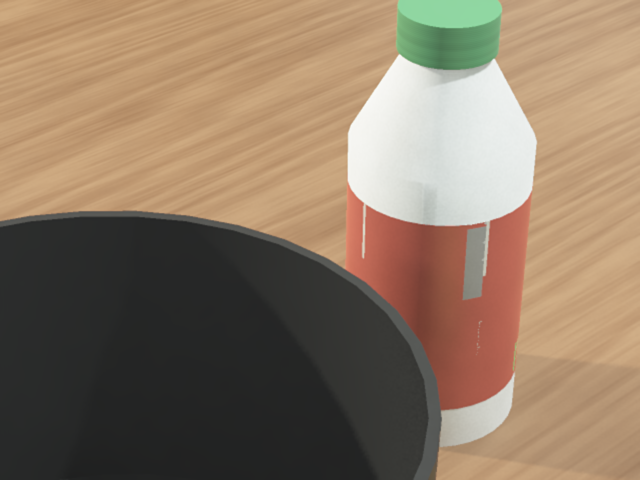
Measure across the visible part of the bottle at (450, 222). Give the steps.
Actual size ≈ 5.5 cm
Endpoints: (347, 219), (528, 225)
Size in the image = √((528 − 347)² + (225 − 219)²) = 181 px
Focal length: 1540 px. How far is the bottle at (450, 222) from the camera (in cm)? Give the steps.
Distance from the camera = focal length × actual size / size in the image = 1540 × 5.5 / 181 = 46.8 cm
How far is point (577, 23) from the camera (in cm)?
77.3
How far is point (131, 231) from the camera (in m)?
0.428
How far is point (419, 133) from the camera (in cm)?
44.3
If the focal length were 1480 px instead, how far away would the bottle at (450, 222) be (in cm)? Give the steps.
Distance from the camera = focal length × actual size / size in the image = 1480 × 5.5 / 181 = 45.0 cm
